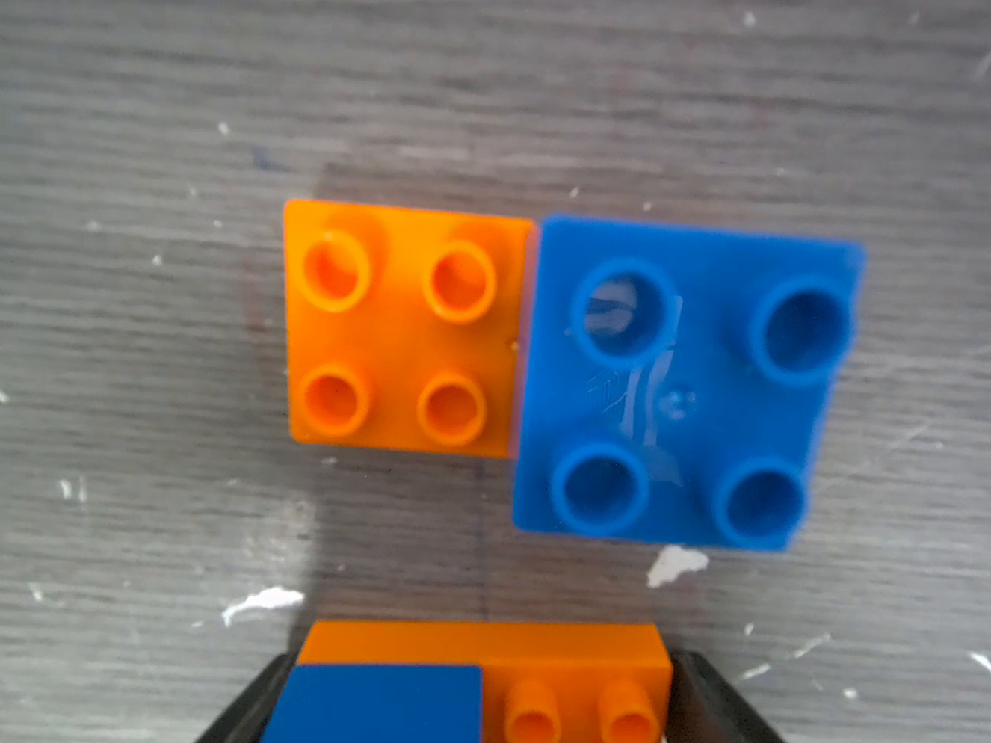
Give the straight-line distance between the blue square brick at (x=361, y=723) and the tool tip.

Approx. 3 cm

In a straight line, how far is the orange square brick at (x=400, y=281) from the fingertips?

Approx. 7 cm

